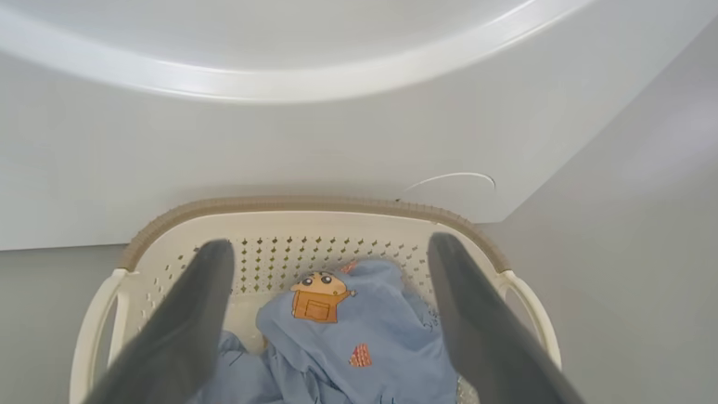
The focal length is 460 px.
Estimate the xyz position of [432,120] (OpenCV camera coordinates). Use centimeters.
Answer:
(5.4, -6.1, 33.7)

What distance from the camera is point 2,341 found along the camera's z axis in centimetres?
38.3

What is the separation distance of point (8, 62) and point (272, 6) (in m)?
0.139

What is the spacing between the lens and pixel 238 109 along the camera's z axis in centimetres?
28.4

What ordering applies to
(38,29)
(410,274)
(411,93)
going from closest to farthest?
(38,29) < (411,93) < (410,274)

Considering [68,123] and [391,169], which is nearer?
[68,123]

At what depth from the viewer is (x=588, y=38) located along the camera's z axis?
286mm

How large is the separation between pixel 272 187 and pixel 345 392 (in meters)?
0.172

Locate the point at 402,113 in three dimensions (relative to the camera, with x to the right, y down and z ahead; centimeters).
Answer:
(3.0, -6.3, 32.3)

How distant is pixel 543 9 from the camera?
267mm

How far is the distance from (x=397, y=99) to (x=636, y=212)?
46.6 cm

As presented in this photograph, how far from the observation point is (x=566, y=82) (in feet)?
1.058

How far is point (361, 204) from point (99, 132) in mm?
199

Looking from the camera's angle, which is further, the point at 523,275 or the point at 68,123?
the point at 523,275

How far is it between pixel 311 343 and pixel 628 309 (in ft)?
1.256

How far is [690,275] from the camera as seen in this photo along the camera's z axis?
1.912 feet

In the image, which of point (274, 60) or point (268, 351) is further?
point (268, 351)

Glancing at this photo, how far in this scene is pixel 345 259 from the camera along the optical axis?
0.434 metres

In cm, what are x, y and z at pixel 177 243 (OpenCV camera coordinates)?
(-14.1, 3.2, 34.9)

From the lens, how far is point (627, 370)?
0.502 meters

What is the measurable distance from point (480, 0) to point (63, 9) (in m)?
0.226

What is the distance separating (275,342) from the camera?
1.264 ft

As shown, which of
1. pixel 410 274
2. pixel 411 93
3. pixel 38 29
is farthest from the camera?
pixel 410 274
